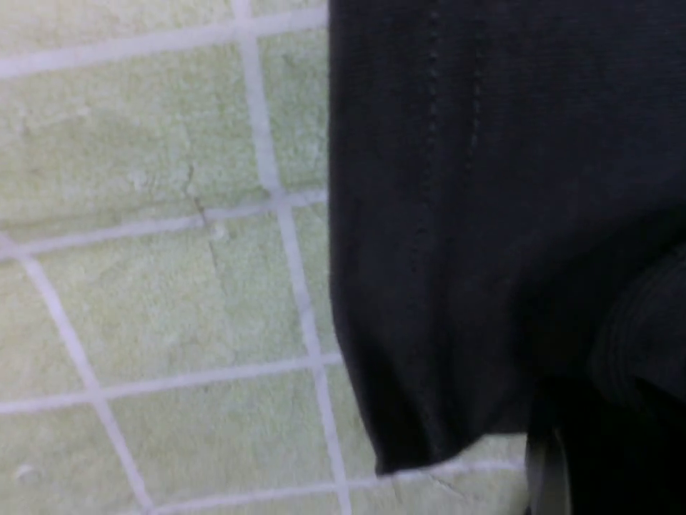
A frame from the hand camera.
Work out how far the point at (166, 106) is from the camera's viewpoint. ~0.108 metres
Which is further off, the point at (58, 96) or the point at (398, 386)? the point at (398, 386)
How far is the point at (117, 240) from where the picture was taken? ~0.121 metres
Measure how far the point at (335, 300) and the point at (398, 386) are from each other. ~0.026 metres
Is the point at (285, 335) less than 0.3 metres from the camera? yes
